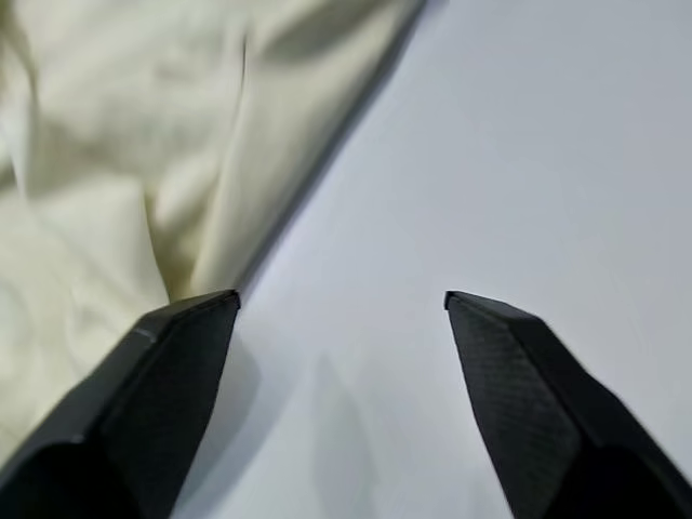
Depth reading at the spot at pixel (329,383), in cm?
13.7
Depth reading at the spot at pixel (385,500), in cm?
12.6
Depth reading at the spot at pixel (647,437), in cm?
5.2
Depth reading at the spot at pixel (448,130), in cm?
15.4
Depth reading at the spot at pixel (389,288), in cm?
14.3
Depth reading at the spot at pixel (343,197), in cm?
15.0
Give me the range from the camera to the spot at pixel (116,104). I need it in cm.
15.6
